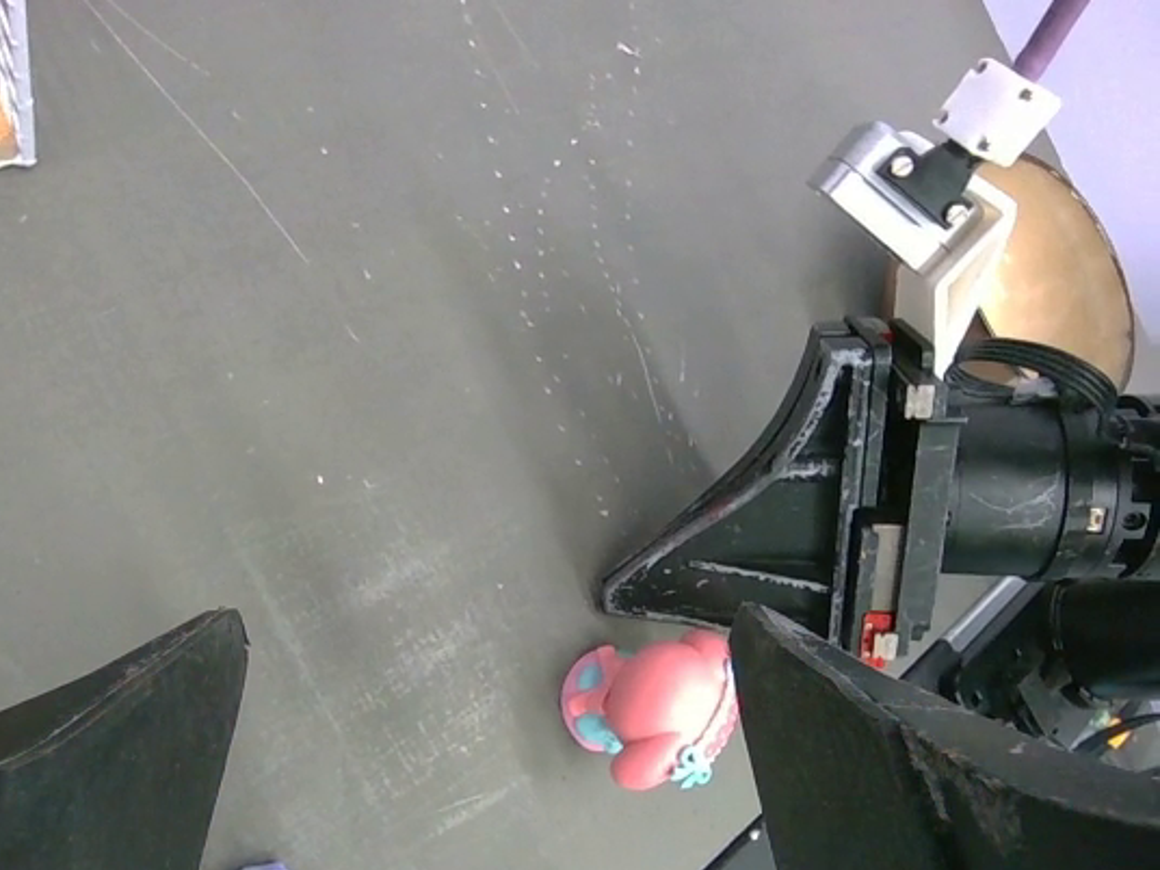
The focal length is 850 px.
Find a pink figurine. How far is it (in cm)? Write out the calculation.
Position in the image: (656, 708)
Endpoints: (640, 653), (663, 783)
Size in pixels = sqrt((663 - 640)^2 + (783 - 653)^2) = 132 px
Physical size ≈ 4.1 cm
Distance from the camera = focal length * physical size / size in pixels = 850 * 4.1 / 132 = 26.4 cm
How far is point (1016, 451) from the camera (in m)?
0.24
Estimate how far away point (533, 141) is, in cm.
34.8
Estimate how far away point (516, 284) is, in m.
0.33
